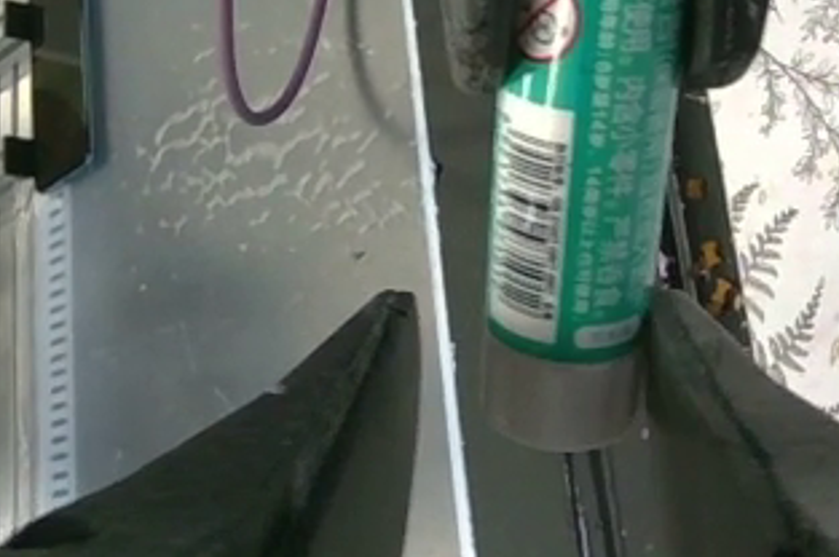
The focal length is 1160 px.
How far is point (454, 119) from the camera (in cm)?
55.5
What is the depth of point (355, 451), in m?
0.101
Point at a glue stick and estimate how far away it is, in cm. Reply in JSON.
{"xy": [585, 113], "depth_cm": 11.9}
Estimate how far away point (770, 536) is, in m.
0.074
